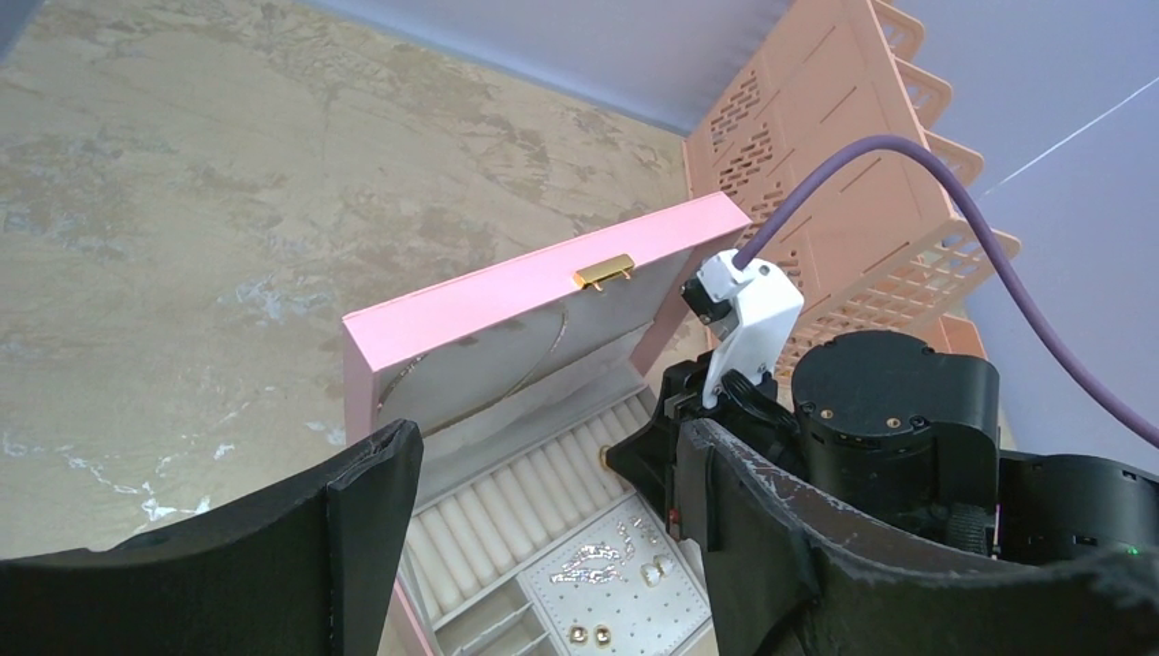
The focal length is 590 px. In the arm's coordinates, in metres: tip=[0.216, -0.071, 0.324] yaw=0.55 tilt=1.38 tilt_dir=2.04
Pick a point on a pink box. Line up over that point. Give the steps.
Pink box: pixel (509, 354)
Where the gripper would land: (394, 585)
Gap right in the picture ≈ 0.022 m
Gap up in the picture ≈ 0.098 m
Picture right, in the arm's axes = (cos(yaw), sin(yaw)) = (cos(0.55), sin(0.55)) = (0.853, 0.523)
Picture up, in the arm's axes = (-sin(yaw), cos(yaw)) = (-0.523, 0.853)
Move = gap right × picture right + gap up × picture up = 0.022 × (0.853, 0.523) + 0.098 × (-0.523, 0.853) = (-0.032, 0.095) m
Goal = tip + move = (0.216, -0.071) + (-0.032, 0.095) = (0.184, 0.024) m
Length of the move = √((-0.032)² + 0.095²) = 0.100 m
Lined up to begin with (within 0.02 m)? 0.100 ≥ 0.02, so no
